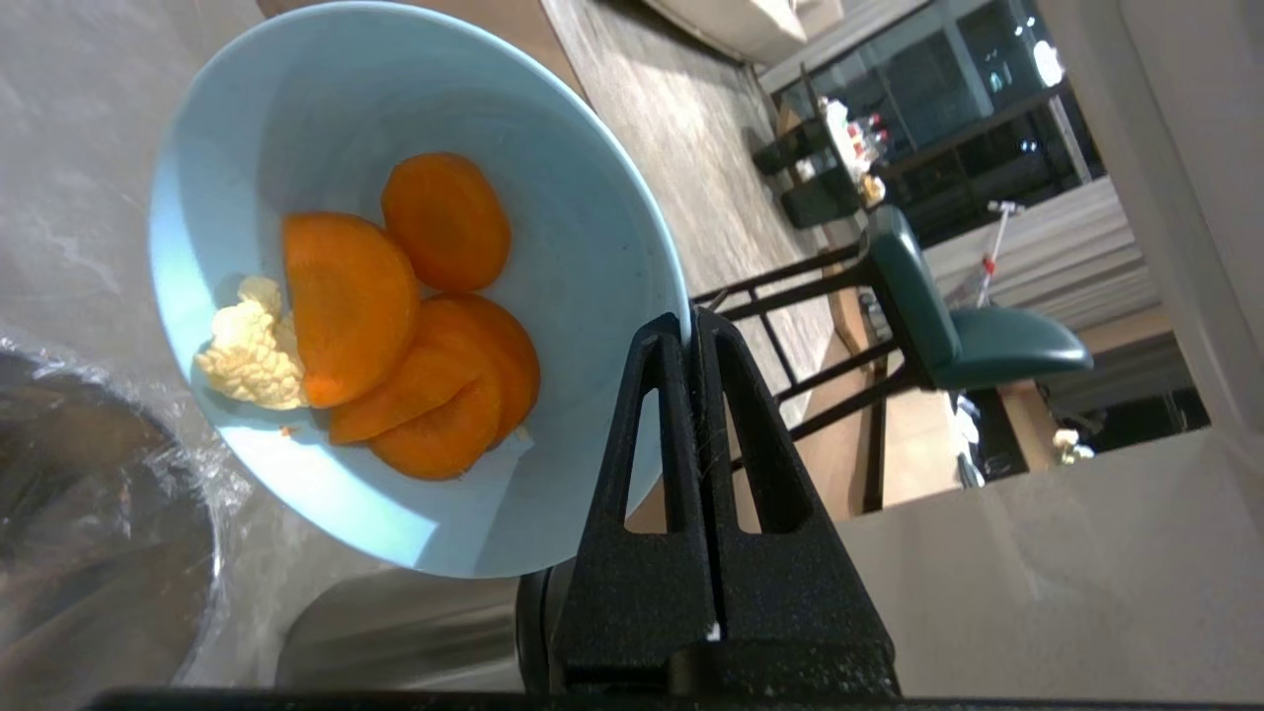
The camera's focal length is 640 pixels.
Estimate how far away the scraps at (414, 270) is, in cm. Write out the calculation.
Actual span ~ 7.8 cm
Edge pixels: (336, 444), (466, 158)
Apparent span = sqrt((466 - 336)**2 + (444 - 158)**2) = 314 px
Depth = focal length * actual span / apparent span = 640 * 7.8 / 314 = 15.9 cm
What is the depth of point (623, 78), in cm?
235.2
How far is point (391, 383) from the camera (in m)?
0.155
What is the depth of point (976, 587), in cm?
56.8
